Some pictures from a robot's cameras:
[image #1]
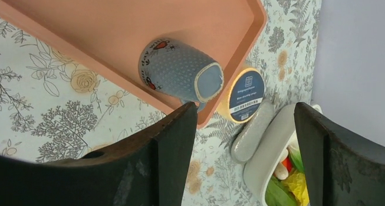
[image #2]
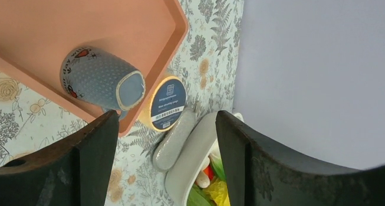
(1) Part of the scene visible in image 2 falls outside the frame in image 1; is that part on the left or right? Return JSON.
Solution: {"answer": "right"}
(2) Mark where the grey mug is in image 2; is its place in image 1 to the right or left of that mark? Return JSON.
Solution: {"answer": "right"}
